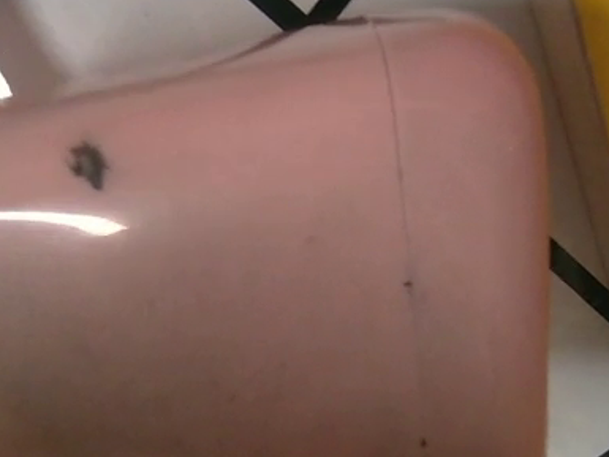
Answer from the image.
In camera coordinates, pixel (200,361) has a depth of 58 millimeters.
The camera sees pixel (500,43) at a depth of 56 millimeters.
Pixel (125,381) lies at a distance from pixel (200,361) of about 8 millimeters.
